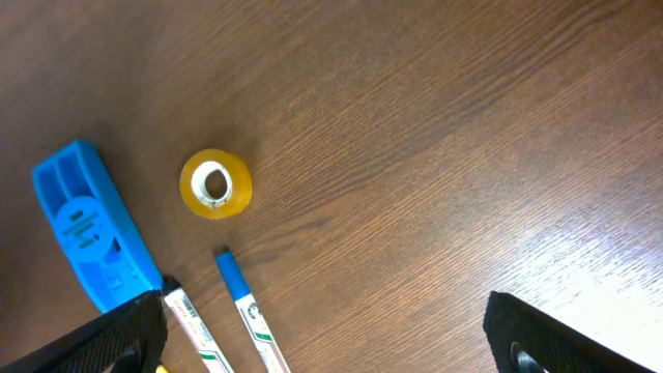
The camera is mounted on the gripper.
Input: Turning the image 90 degrees counterclockwise, in which half would the tape roll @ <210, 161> land, top or bottom?
A. top B. bottom
Output: B.
Input: To put the blue case @ <97, 234> dead centre, is aiming the camera a bit more to the right the correct fix?
A. no B. yes
Output: A.
Input: If the tape roll were moved across to the opposite side of the gripper, which way would it go in the image, left or right?
A. left B. right
Output: B.
